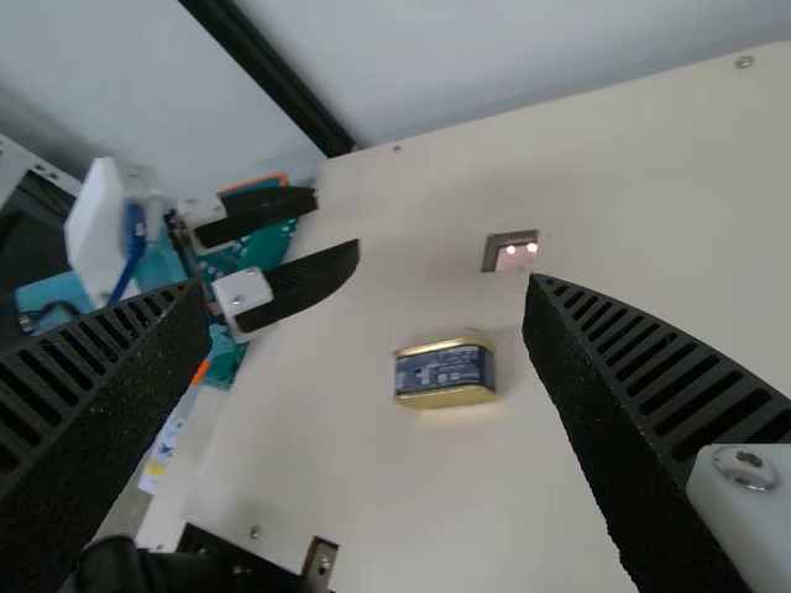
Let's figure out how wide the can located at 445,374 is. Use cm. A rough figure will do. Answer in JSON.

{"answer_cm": 6}

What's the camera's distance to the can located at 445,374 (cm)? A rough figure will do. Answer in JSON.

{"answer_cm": 45}

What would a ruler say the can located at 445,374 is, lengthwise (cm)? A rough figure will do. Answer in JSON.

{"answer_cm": 10}

